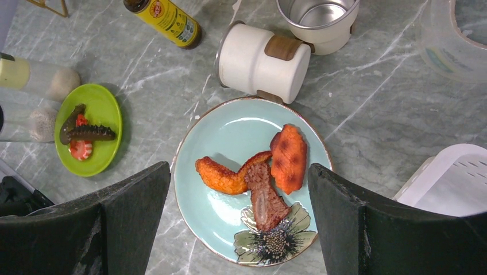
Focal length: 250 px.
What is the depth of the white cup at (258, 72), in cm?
25.8
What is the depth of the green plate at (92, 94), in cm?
41.0
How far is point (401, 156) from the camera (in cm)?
26.1
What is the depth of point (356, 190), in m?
0.10
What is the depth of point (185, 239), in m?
0.34
